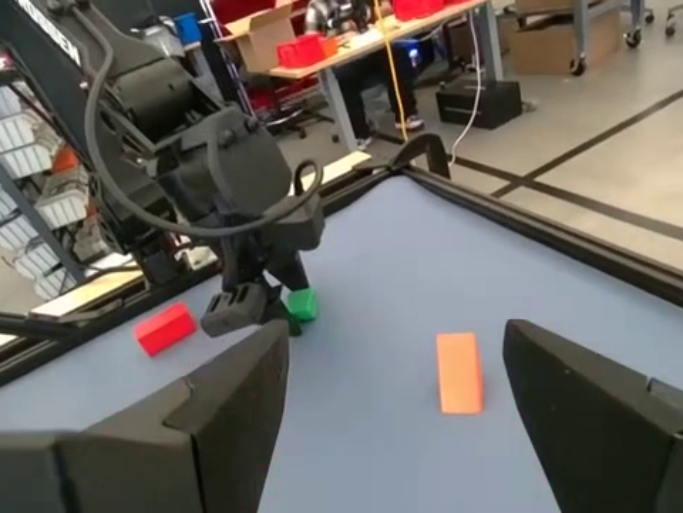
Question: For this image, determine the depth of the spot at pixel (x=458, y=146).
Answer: 9.0 ft.

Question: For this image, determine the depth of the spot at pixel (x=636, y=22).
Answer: 10.4 ft.

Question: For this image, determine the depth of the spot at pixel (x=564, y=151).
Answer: 7.5 ft.

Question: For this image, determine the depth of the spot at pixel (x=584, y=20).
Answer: 9.6 ft.

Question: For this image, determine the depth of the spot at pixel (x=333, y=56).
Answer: 7.5 ft.

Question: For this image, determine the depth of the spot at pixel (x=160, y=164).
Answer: 1.2 ft.

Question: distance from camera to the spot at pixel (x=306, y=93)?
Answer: 12.3 ft.

